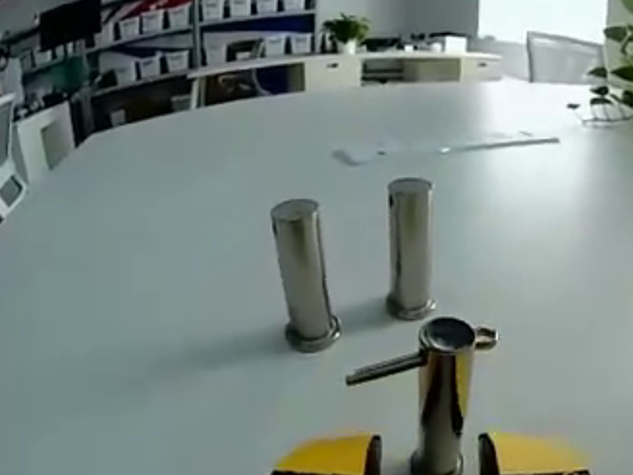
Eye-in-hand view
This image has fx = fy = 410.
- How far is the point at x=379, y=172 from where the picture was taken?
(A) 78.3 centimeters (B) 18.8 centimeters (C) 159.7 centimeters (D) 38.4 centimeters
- D
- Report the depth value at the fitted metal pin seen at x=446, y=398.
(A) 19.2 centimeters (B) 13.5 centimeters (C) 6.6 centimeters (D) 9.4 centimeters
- D
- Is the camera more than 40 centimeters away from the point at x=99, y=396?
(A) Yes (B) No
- B
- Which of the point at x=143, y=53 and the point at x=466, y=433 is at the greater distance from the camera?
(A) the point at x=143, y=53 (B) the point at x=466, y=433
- A
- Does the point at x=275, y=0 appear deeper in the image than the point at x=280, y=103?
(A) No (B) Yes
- B
